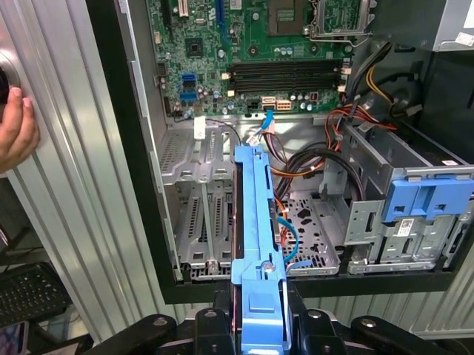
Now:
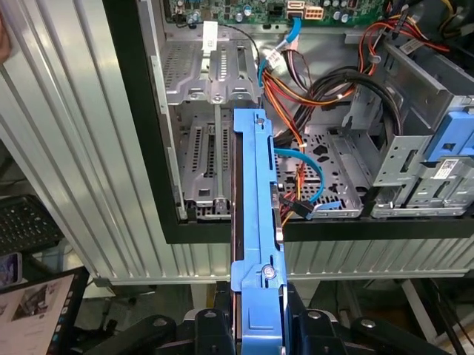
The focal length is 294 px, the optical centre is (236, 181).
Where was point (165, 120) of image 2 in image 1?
[161, 197]
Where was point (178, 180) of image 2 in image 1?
[174, 246]
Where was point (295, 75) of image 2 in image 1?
[274, 152]
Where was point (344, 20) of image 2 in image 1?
[309, 108]
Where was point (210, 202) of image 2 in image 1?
[203, 264]
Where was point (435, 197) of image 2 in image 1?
[404, 252]
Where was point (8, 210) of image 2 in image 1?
[22, 278]
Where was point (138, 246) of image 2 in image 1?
[142, 311]
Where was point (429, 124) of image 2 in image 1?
[382, 190]
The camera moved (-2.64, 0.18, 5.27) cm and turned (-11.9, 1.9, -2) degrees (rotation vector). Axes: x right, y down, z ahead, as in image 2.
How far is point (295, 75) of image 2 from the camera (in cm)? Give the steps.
Same point in image 1: (274, 152)
Lens distortion: small
With the camera's turn undone = (274, 152) rotated by (11.9, -1.9, 2) degrees = (268, 90)
Shift in x = 268 - 295 = -27 px
Pixels from centre = 268 - 236 = 32 px
Depth = (focal length · move right - pixels from centre · move ahead) / shift = (294 · (-2.64) - 32 · 5.27) / (-27) = (-776.16 - 168.64) / (-27) = -944.8 / (-27) = 35.0 cm
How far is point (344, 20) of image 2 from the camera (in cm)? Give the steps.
Same point in image 1: (309, 108)
Lens distortion: small
With the camera's turn undone = (309, 108) rotated by (11.9, -1.9, 2) degrees = (308, 42)
Shift in x = 308 - 344 = -36 px
Pixels from centre = 308 - 236 = 72 px
Depth = (focal length · move right - pixels from centre · move ahead) / shift = (294 · (-2.64) - 72 · 5.27) / (-36) = (-776.16 - 379.44) / (-36) = -1155.6 / (-36) = 32.1 cm
